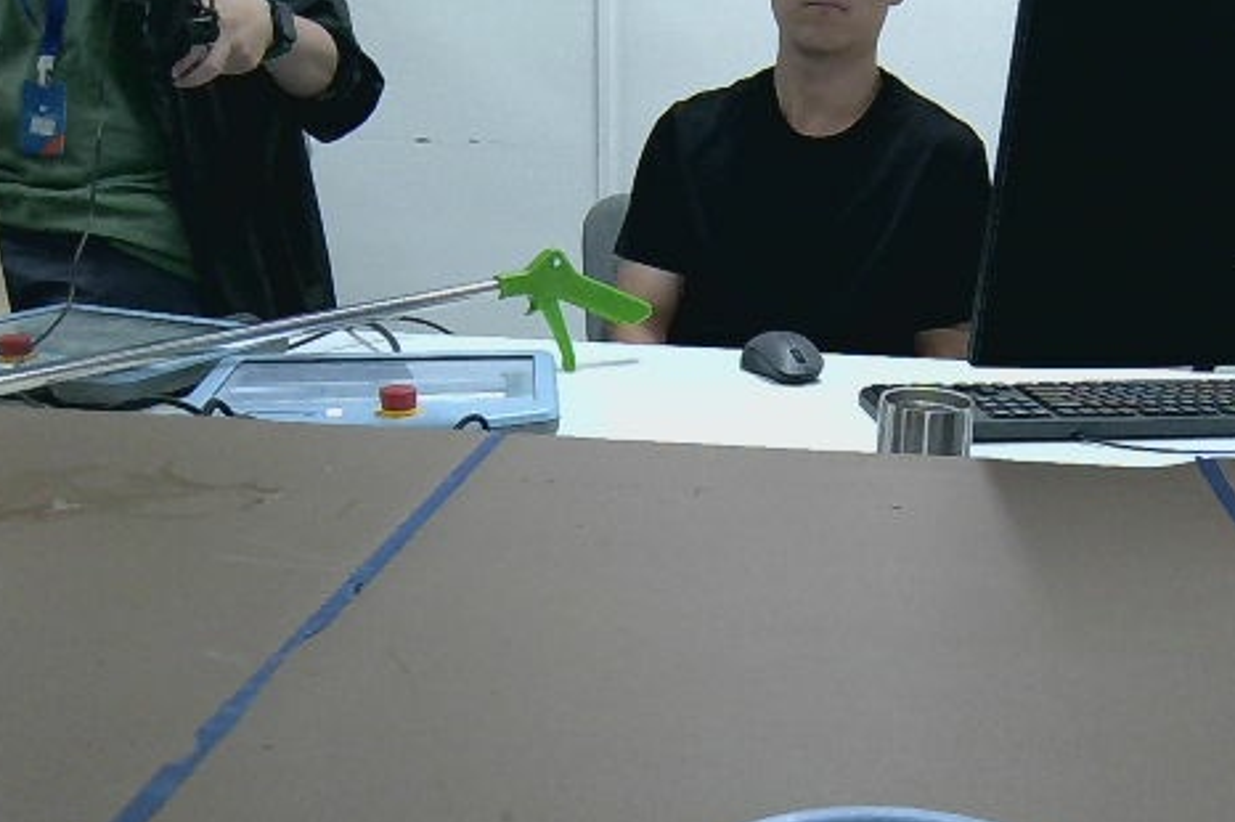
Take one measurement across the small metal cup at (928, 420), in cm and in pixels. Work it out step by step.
Real span ≈ 5.8 cm
Edge pixels: (875, 419), (973, 422)
Span in pixels = √((973 - 875)² + (422 - 419)²) = 98 px
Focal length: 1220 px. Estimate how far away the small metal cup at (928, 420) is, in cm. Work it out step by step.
Depth = focal length × real span / span in pixels = 1220 × 5.8 / 98 = 72.2 cm
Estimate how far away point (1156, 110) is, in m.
0.707
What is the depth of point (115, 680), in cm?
42.1
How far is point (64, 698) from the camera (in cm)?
40.8
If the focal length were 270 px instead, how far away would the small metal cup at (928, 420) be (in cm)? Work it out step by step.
Depth = focal length × real span / span in pixels = 270 × 5.8 / 98 = 16.0 cm
